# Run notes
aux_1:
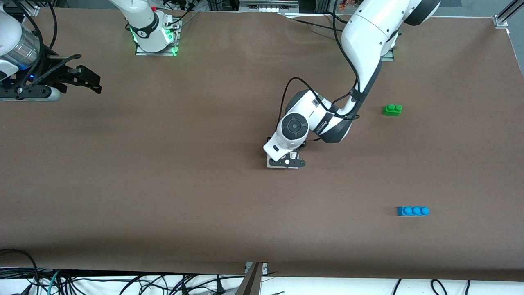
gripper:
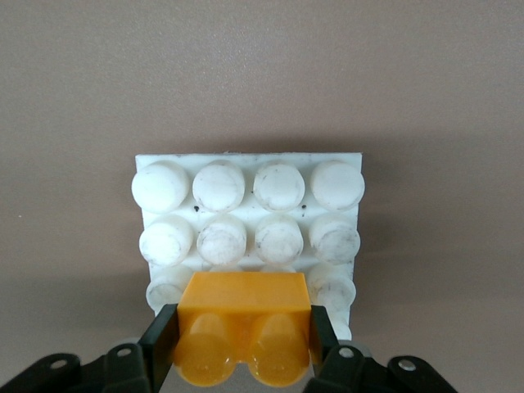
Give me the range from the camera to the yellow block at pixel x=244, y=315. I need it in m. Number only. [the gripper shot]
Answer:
0.139
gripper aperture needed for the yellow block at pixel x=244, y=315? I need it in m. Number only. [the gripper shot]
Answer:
0.058
